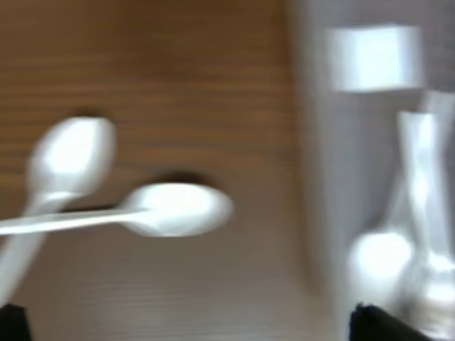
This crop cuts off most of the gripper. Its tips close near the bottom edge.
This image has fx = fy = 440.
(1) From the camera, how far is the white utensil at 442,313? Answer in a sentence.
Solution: Relative to the camera, the white utensil at 442,313 sits at a depth of 31.7 centimeters.
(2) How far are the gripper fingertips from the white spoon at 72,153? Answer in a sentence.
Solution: The white spoon at 72,153 lies roughly 22.4 centimeters from the fingertips.
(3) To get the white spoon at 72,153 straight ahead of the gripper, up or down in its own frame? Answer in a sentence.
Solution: In the gripper frame, pointing straight at the white spoon at 72,153 requires the gripper to move down.
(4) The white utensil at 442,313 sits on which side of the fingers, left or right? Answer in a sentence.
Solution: In the photo, the white utensil at 442,313 is found to the right of the gripper.
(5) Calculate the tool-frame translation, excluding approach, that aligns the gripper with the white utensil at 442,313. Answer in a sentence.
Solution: The sideways and vertical offset from the gripper's axis to the white utensil at 442,313 is 19.0 centimeters to the right and 15.9 centimeters down.
